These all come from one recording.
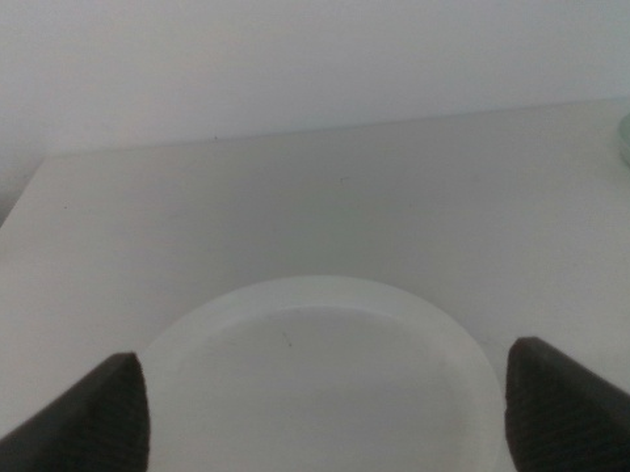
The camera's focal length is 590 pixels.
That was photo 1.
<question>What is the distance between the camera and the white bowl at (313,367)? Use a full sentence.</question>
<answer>From where the picture was taken, the white bowl at (313,367) is about 32.4 cm away.</answer>
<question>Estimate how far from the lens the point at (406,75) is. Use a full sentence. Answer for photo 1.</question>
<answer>Looking through the camera, the point at (406,75) is about 60.8 cm away.</answer>
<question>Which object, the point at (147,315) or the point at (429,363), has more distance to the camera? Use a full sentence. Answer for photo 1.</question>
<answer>Between the point at (429,363) and the point at (147,315), the one that lies farther from the camera is the point at (147,315).</answer>
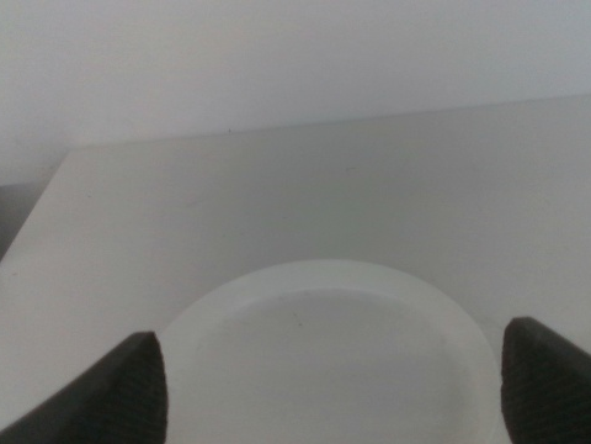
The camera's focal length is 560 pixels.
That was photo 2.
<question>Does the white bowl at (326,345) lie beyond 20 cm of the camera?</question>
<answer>yes</answer>
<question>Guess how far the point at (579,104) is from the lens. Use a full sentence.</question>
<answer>The range from the camera to the point at (579,104) is 61.2 cm.</answer>
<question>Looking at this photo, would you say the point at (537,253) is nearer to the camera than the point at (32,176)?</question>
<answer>yes</answer>
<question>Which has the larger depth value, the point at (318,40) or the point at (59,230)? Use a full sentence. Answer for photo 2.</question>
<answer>Of the point at (318,40) and the point at (59,230), the camera is farther from the point at (318,40).</answer>
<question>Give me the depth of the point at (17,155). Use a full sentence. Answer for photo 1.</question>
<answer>The point at (17,155) has a depth from the camera of 60.7 cm.</answer>
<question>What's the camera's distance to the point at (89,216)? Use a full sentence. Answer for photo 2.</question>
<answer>Relative to the camera, the point at (89,216) sits at a depth of 49.4 cm.</answer>
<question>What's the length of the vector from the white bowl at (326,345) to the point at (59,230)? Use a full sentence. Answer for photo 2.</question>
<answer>The 3D distance between the white bowl at (326,345) and the point at (59,230) comes to 27.3 cm.</answer>
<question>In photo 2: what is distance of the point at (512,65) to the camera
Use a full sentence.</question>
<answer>The camera is separated from the point at (512,65) by 60.9 cm.</answer>
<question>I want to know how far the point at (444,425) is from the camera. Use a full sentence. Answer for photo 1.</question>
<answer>Looking through the camera, the point at (444,425) is about 28.5 cm away.</answer>
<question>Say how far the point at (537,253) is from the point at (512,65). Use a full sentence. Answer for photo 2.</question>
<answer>In the real scene, the point at (537,253) and the point at (512,65) are separated by 30.4 cm, point to point.</answer>
